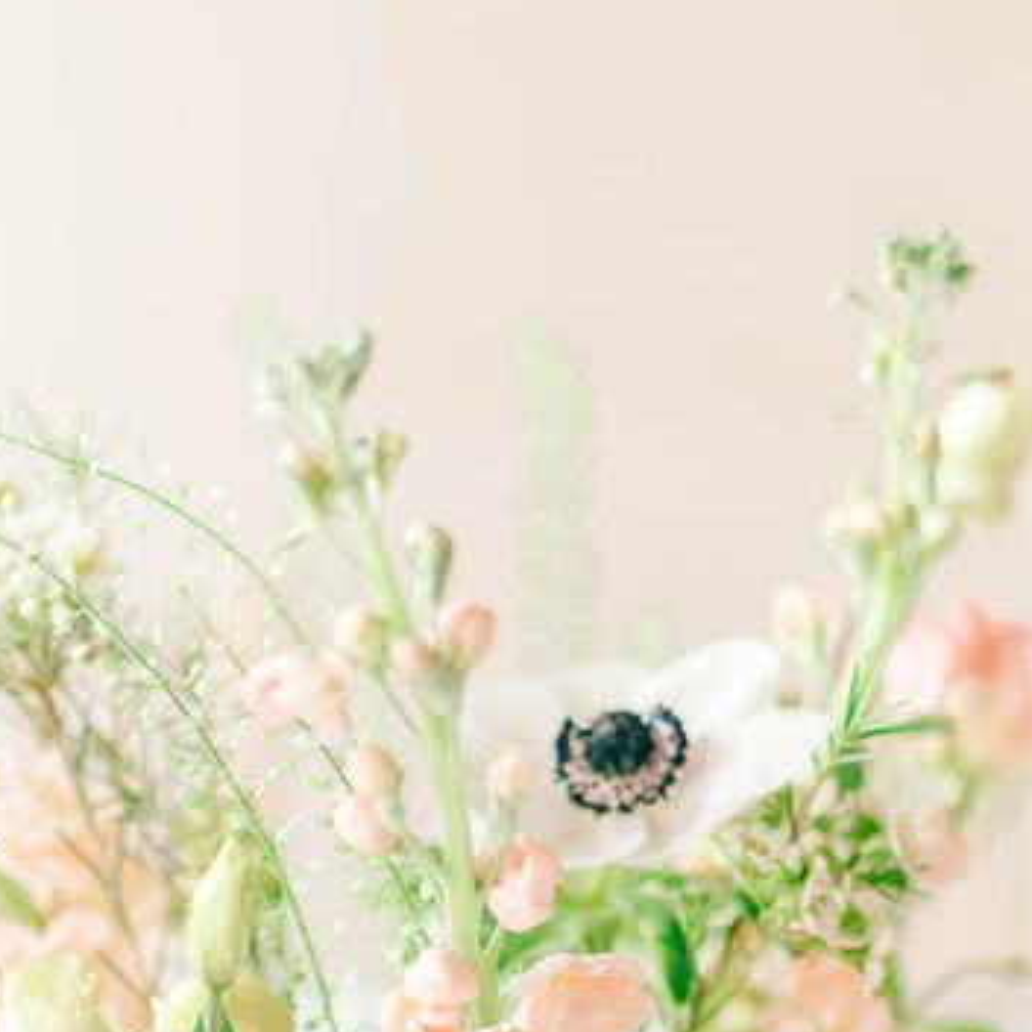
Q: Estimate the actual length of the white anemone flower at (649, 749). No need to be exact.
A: 7 cm
